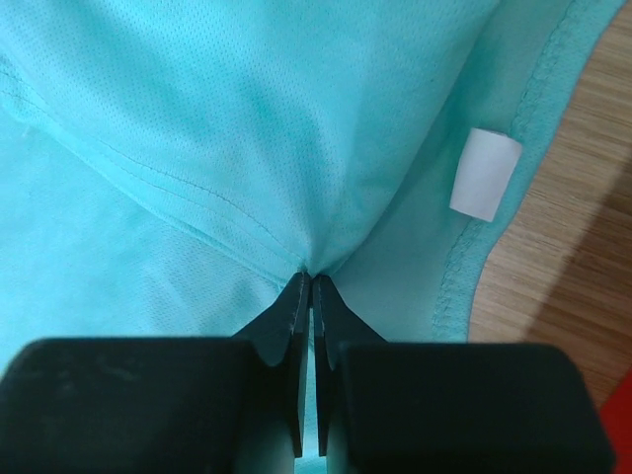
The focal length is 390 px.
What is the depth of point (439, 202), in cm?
13.6
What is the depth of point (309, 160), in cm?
13.5
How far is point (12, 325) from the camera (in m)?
0.198
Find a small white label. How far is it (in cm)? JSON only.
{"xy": [488, 162], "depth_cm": 11.5}
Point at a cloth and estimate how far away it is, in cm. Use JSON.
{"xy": [200, 152], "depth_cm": 14.1}
